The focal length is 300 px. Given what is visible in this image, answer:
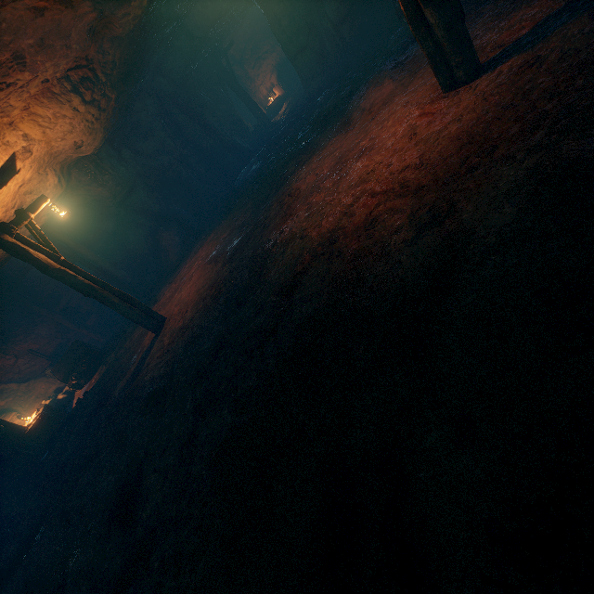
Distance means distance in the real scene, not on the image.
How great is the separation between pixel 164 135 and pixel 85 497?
14.1 meters

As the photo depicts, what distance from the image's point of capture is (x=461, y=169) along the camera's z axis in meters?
3.46

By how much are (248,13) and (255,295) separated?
19.1 metres

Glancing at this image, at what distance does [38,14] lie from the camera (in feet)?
16.5

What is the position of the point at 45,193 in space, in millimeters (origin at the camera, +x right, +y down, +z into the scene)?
(-7848, -3223, 9250)

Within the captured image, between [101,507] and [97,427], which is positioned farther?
[97,427]

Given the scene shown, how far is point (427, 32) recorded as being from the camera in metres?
4.24

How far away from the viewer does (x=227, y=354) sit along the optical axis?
15.6ft

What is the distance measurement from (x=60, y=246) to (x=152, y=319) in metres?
6.83

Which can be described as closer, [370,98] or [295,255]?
[295,255]

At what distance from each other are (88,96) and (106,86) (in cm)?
58

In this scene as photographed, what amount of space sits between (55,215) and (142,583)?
43.1 feet

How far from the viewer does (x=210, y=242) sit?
35.0 feet

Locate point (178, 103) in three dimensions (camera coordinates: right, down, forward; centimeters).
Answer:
(-552, -903, 1385)

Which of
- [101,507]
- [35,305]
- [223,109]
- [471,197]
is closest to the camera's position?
[471,197]

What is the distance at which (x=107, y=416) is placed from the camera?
7.02 metres

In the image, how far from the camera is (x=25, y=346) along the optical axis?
1318 cm

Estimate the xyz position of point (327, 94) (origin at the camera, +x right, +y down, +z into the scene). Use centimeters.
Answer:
(115, -775, 1134)

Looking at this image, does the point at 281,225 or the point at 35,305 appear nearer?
the point at 281,225

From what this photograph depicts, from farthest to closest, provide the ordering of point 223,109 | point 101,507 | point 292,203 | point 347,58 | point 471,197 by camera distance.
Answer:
point 223,109 > point 347,58 > point 292,203 > point 101,507 > point 471,197

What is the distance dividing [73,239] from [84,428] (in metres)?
8.86

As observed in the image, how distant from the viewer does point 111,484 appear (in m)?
4.99

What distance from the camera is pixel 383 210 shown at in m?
4.09
